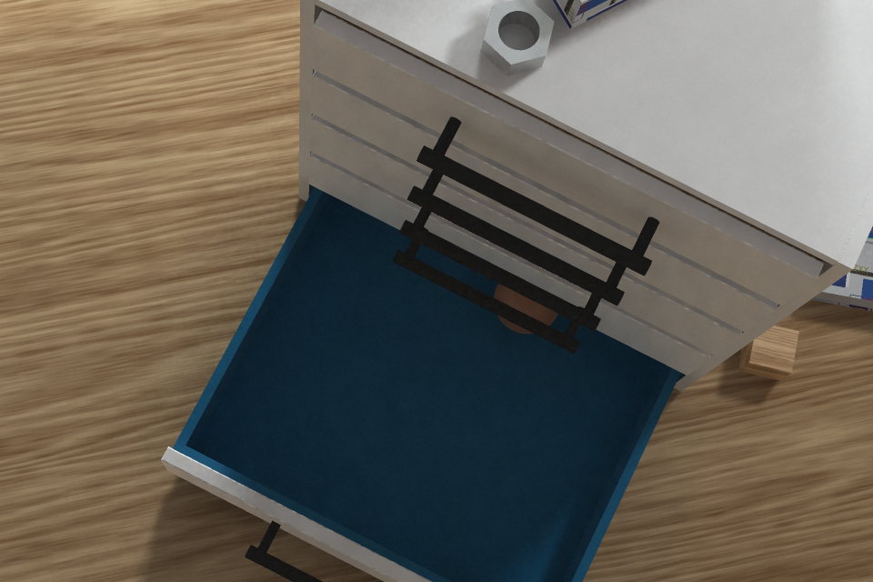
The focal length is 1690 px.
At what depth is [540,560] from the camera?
1409 mm

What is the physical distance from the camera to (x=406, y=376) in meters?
1.43

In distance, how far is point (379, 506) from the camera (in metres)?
1.41

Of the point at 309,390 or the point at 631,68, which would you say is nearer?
the point at 631,68

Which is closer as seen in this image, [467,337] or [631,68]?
[631,68]

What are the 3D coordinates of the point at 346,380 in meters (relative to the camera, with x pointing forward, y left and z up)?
(1.429, 0.076, -0.076)

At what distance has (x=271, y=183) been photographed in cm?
147.4

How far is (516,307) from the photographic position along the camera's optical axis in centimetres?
140.1

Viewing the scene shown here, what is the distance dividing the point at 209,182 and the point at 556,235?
1.322 ft

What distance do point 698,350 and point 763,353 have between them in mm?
170

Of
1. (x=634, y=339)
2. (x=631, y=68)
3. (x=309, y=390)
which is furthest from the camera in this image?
(x=309, y=390)

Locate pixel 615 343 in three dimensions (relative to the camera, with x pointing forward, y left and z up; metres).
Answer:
(1.455, -0.154, -0.045)

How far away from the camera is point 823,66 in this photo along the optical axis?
1.04 meters

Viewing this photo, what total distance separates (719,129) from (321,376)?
1.681 feet

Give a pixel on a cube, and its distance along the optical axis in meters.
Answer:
(770,354), 1.438 meters

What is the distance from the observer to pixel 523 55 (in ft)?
3.29

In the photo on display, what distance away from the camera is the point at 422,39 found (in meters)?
1.02

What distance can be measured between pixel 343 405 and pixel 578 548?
0.755 ft
